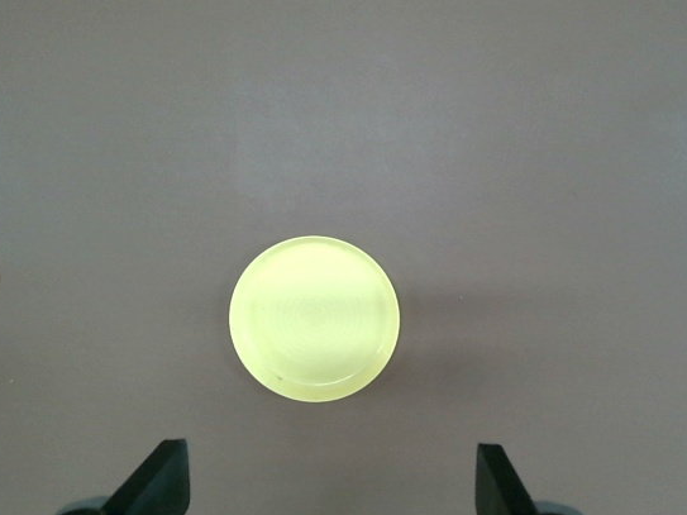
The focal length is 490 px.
Query: Estimate the camera's range to the yellow plate. In cm, please.
Result: 55.0
Query: The yellow plate: how wide (cm)?
Result: 18.6
